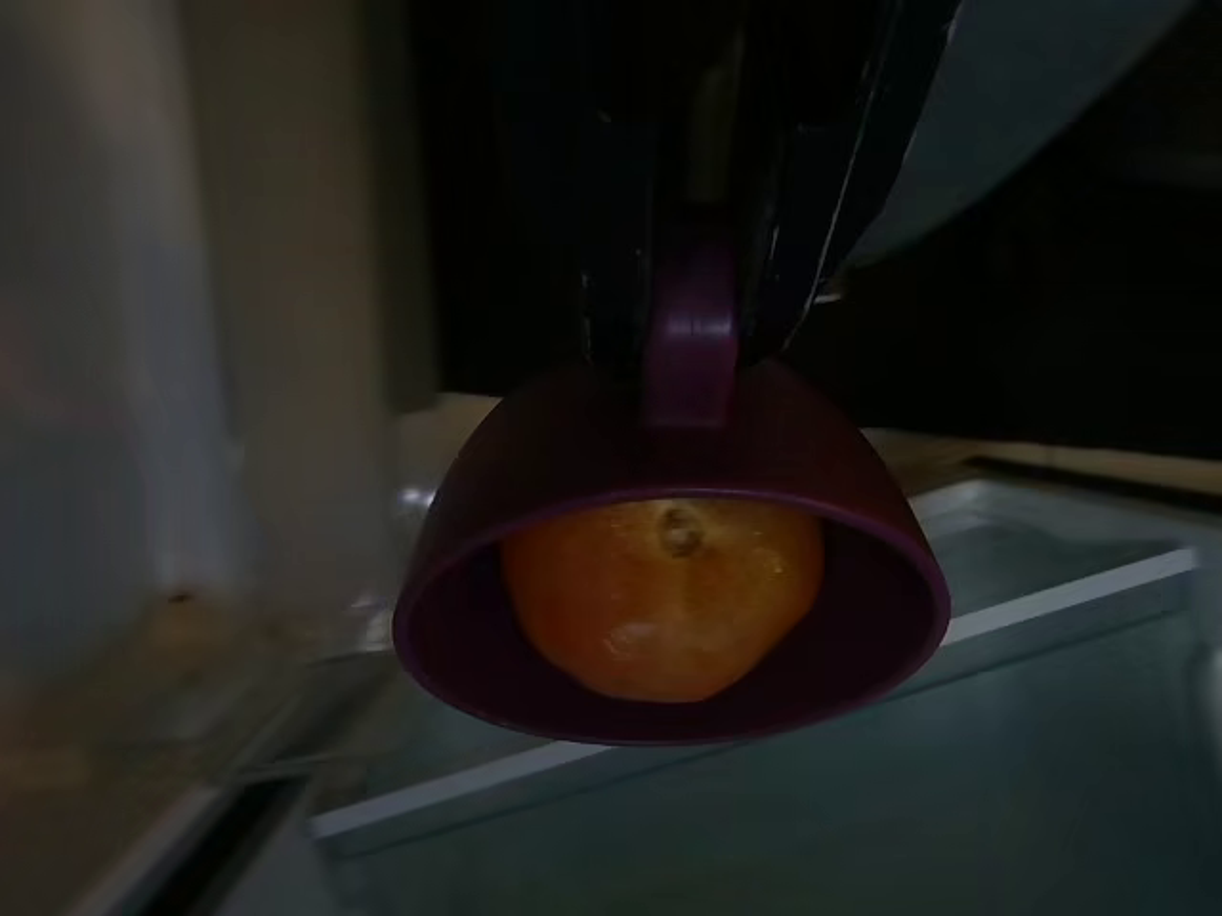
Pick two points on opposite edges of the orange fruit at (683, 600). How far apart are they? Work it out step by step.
Actual span ~ 4.6 cm
Opposite edges: (512, 600), (812, 600)
Span in the image = 812 - 512 = 300 px
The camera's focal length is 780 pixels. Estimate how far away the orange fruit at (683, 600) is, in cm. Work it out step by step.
Depth = focal length * actual span / span in the image = 780 * 4.6 / 300 = 12.0 cm
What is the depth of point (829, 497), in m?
0.085
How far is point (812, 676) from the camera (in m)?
0.129
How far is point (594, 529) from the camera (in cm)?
10.7
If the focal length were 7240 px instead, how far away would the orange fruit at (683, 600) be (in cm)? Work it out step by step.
Depth = focal length * actual span / span in the image = 7240 * 4.6 / 300 = 111.0 cm
